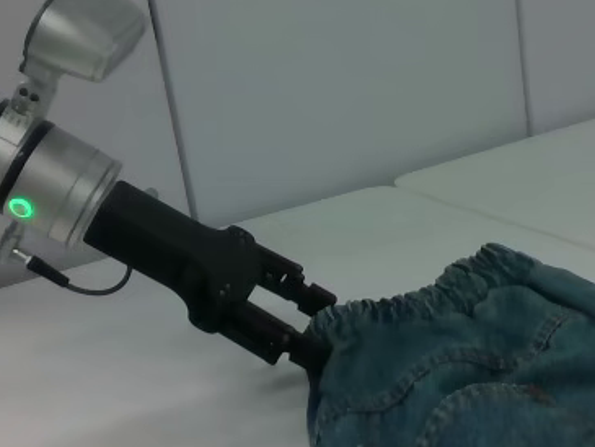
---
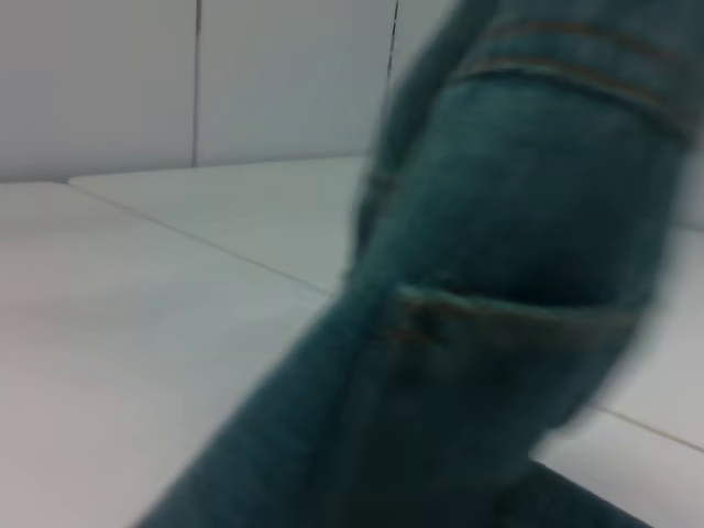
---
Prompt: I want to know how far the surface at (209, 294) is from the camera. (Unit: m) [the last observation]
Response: about 0.477 metres

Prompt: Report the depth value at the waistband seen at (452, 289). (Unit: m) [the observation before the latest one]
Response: about 0.578 metres

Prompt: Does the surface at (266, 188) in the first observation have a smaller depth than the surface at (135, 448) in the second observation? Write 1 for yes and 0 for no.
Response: 0

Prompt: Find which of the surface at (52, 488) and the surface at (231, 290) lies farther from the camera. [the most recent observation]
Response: the surface at (231, 290)

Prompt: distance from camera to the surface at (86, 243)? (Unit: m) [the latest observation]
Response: about 0.549 metres

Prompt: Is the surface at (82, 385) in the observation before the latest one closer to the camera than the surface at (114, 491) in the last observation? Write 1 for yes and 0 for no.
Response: 0

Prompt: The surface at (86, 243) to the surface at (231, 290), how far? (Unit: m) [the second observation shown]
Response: about 0.147 metres

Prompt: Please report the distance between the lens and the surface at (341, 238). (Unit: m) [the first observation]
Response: about 0.822 metres

